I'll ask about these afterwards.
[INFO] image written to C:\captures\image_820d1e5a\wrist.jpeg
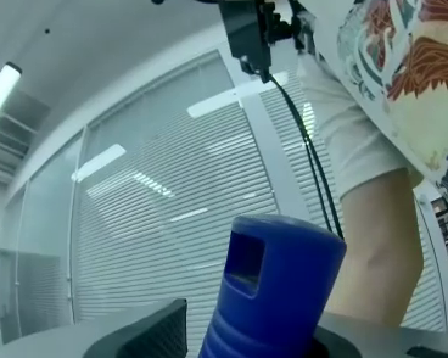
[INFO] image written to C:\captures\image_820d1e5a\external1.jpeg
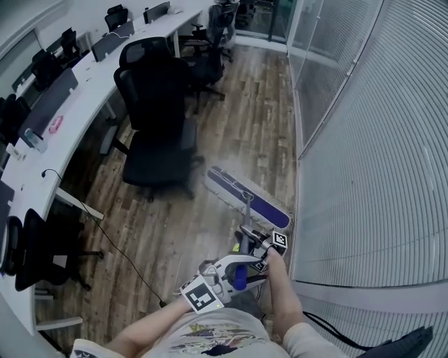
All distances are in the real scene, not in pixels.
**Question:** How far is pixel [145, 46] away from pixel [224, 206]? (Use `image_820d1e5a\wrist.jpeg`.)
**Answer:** About 1.90 m apart.

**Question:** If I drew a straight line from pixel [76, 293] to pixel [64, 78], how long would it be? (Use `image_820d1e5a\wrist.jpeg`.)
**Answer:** I get 2.85 m.

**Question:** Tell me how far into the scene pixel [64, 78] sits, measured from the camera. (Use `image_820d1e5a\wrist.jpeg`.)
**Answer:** Depth: 2.02 m.

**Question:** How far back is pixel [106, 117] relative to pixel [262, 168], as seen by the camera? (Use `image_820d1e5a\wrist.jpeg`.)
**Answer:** Around 0.63 m, I think.

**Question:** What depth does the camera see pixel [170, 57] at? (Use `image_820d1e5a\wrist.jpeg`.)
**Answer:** Roughly 1.32 m from the viewpoint.

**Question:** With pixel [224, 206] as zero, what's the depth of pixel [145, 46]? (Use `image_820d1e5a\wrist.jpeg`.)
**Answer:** About 0.92 m further away.

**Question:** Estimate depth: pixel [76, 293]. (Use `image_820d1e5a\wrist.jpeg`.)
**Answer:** 0.77 m, roughly.

